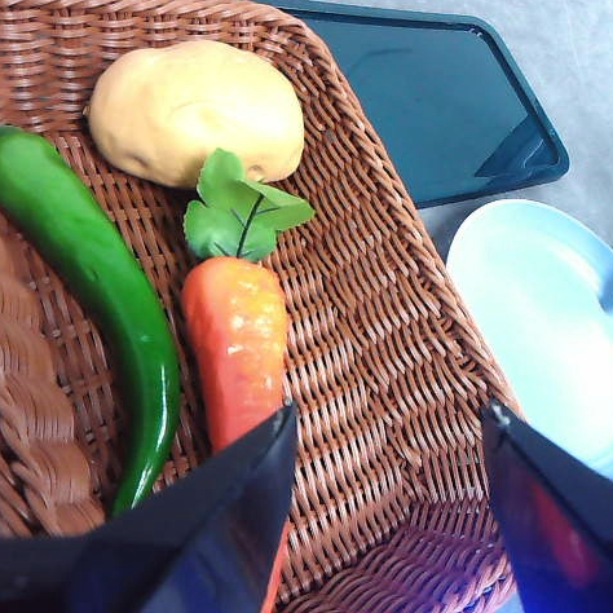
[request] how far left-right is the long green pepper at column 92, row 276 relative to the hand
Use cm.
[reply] It comes to 11.2cm left.
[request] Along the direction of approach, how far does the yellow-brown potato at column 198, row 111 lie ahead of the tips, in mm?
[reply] Roughly 139mm ahead of the tips.
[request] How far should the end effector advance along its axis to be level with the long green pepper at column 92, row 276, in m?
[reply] 0.095m along the approach axis.
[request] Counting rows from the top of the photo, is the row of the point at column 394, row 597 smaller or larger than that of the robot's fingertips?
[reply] The row number is larger for the point at column 394, row 597.
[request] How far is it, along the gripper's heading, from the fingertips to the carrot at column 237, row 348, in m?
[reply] About 0.096m along the axis.
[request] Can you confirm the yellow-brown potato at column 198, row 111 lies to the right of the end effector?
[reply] nope
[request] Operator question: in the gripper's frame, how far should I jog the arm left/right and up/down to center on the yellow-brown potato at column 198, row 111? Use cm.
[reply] You'd move 7.9cm left and 6.1cm up.
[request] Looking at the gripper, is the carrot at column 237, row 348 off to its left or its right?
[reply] Looks like left.
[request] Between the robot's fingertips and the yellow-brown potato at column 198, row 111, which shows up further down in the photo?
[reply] The robot's fingertips are further down in the photo.
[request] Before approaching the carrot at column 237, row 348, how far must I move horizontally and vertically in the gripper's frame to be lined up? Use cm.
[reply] Go 6.1cm left and 2.6cm down.
